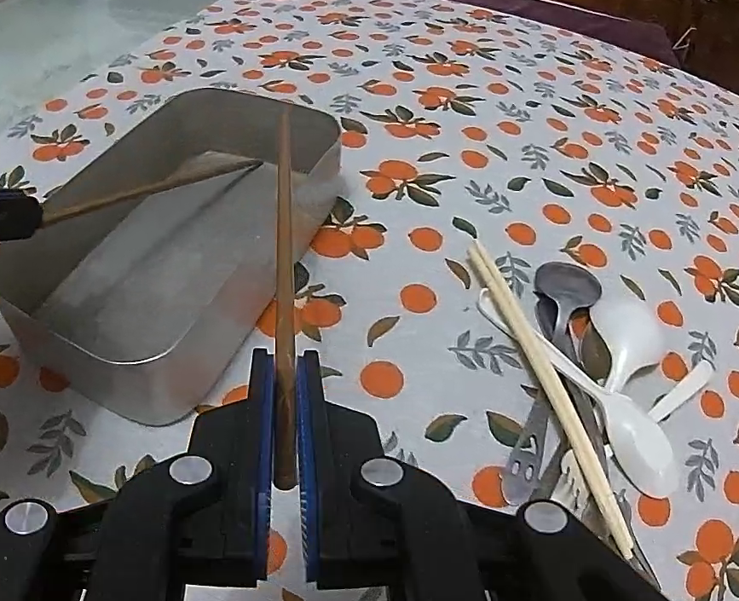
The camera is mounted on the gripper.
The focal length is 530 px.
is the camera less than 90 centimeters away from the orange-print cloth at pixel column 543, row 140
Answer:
Yes.
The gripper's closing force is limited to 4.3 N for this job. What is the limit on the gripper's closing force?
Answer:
4.3 N
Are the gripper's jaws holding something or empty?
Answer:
Holding something
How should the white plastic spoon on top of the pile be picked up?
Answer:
Grip it gently by its handle and lift it slowly so the other utensils in the pile aren't dragged along.
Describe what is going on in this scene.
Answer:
A black gripper holds a thin brown stick upright near a metal container, and another brown stick reaches into the container from the left. To the right, a pile of spoons, forks and light wooden chopsticks lies on a white cloth printed with oranges and leaves.
